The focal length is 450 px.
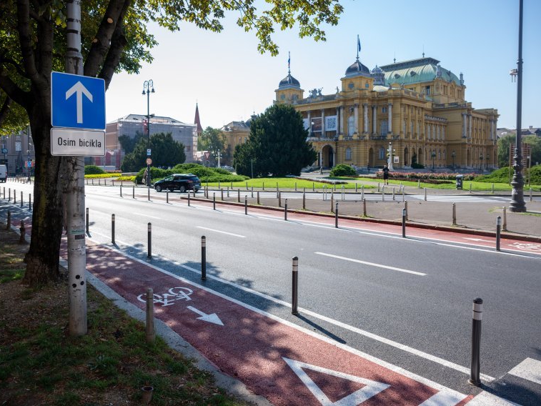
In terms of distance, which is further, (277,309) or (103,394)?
(277,309)

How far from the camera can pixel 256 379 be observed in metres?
5.18

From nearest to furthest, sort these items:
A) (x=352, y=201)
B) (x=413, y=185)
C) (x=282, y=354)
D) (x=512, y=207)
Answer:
(x=282, y=354)
(x=512, y=207)
(x=352, y=201)
(x=413, y=185)

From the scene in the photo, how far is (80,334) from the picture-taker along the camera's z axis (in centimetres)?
591

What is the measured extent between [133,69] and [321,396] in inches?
663

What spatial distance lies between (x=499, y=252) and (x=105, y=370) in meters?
11.1

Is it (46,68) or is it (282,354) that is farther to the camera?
(46,68)

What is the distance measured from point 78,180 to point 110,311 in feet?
7.40

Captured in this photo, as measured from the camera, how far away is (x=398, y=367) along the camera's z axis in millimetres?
5499

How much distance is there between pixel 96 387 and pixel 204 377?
112cm

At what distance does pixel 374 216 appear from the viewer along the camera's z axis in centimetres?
2091

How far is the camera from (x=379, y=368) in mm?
5482

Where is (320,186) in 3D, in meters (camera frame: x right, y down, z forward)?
(5.25, -1.76, 47.70)

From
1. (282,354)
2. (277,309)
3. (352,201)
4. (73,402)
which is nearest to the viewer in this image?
(73,402)

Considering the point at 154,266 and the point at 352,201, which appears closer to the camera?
the point at 154,266

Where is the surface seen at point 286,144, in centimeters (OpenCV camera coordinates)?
(221, -821, 6392)

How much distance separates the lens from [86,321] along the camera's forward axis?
6.05 m

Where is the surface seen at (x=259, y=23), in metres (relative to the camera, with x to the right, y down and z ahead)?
(-0.29, -4.91, 12.40)

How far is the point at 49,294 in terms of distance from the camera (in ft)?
25.5

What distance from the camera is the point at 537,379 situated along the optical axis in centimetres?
515

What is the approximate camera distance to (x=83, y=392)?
4576mm

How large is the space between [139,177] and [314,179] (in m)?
22.1

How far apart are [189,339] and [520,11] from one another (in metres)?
19.7
